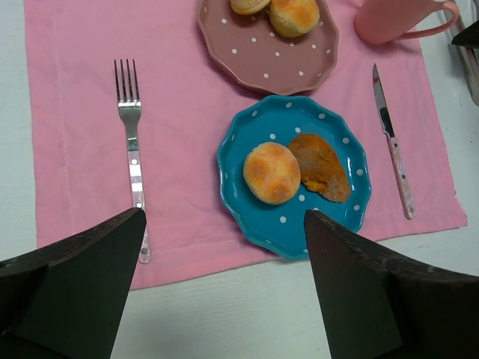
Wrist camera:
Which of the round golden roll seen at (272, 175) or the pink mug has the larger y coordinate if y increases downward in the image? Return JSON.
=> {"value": "the round golden roll"}
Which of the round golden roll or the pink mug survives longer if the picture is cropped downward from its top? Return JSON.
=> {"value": "the round golden roll"}
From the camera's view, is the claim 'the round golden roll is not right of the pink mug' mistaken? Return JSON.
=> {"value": "no"}
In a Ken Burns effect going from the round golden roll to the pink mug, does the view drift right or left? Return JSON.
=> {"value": "right"}
